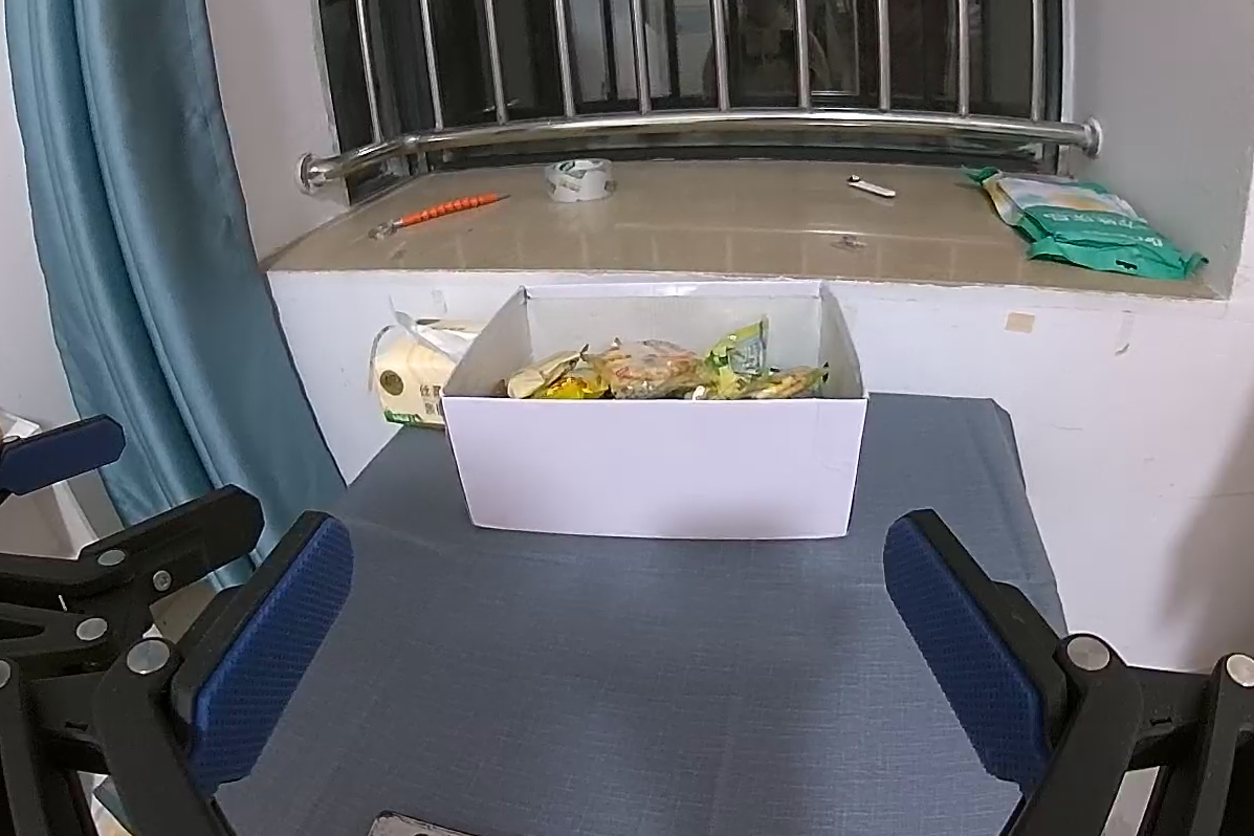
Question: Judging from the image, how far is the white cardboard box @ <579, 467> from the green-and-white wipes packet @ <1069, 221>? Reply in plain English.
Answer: The straight-line distance between the white cardboard box @ <579, 467> and the green-and-white wipes packet @ <1069, 221> is 23 inches.

